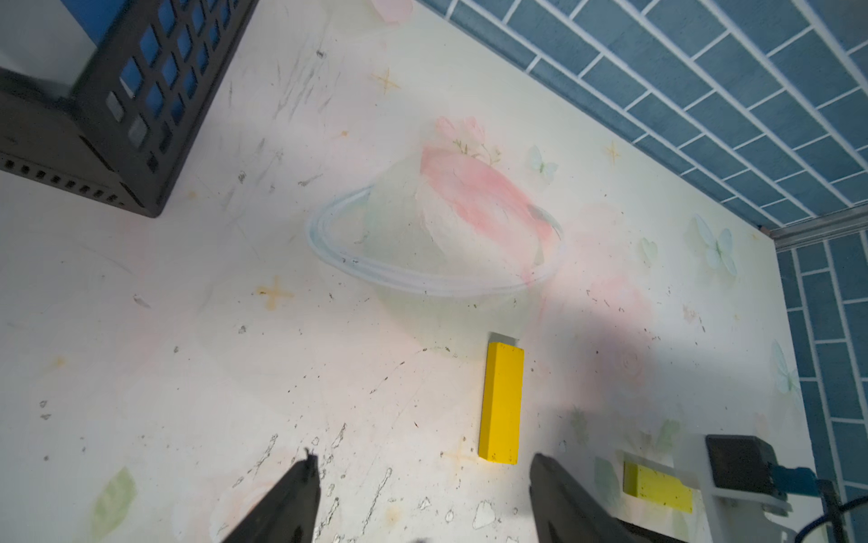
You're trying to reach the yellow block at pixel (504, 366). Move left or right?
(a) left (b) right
(b)

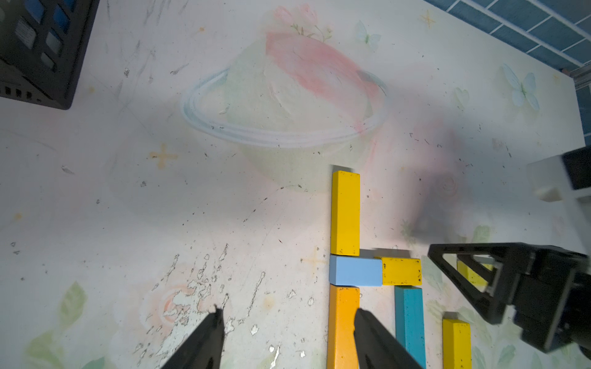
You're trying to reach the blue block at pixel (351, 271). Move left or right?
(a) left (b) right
(b)

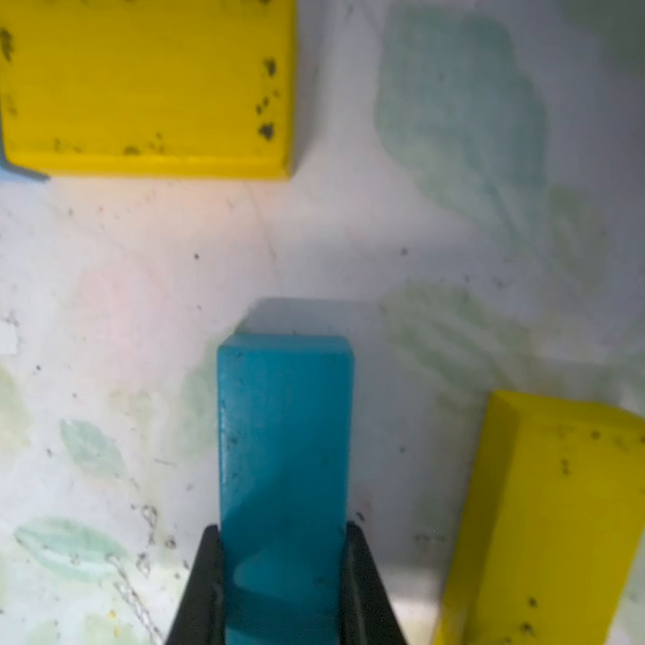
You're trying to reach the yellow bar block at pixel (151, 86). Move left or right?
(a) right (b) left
(b)

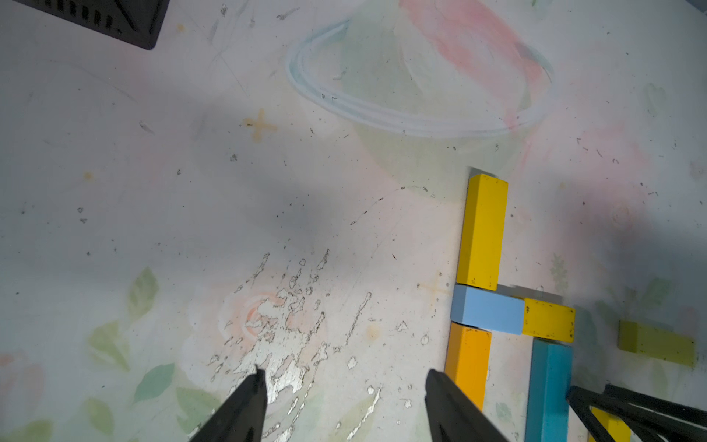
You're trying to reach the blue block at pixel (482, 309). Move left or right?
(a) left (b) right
(b)

